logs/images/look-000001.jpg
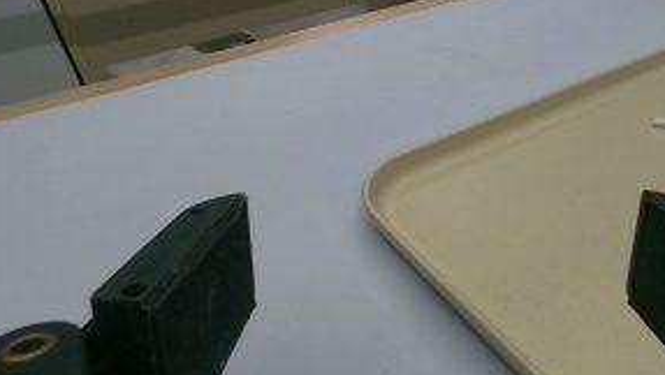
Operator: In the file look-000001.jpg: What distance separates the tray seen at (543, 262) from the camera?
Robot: 7.6 inches
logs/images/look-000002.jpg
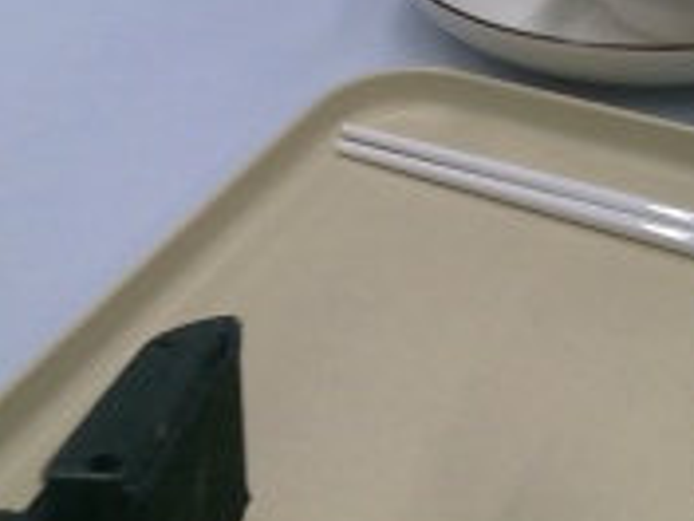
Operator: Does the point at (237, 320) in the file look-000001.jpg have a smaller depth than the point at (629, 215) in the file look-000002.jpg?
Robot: Yes
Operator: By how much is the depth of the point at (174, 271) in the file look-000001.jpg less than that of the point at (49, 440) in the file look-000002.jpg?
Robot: 5.1 inches
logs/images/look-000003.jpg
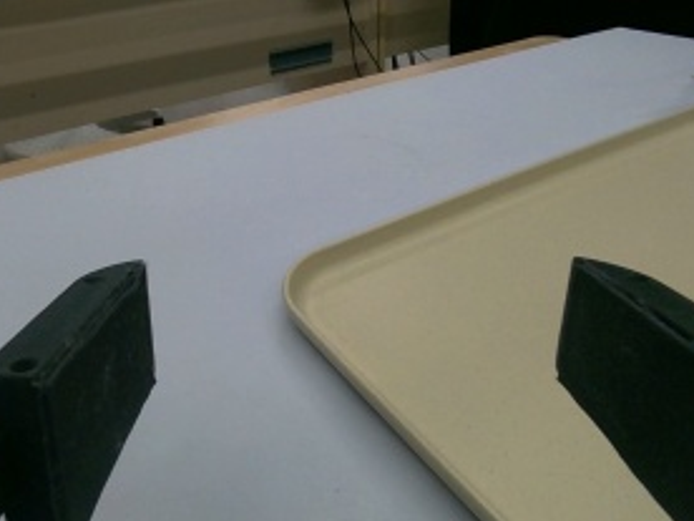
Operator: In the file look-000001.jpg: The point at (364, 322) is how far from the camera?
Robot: 7.2 inches
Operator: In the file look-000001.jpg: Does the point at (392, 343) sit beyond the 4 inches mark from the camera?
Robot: Yes
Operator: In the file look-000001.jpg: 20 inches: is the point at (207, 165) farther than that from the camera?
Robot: No
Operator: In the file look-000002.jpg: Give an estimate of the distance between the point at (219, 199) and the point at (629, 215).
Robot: 4.4 inches
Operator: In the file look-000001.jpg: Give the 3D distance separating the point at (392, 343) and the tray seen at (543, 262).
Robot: 2.7 inches
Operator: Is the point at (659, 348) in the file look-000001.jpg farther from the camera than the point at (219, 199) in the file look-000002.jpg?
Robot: No
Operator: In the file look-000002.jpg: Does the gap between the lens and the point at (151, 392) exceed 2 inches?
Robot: Yes
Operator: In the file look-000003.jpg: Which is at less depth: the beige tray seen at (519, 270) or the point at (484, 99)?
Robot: The beige tray seen at (519, 270)
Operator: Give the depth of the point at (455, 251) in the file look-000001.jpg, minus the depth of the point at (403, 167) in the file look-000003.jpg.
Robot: -6.4 inches
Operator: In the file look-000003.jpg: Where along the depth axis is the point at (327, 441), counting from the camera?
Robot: 7.3 inches
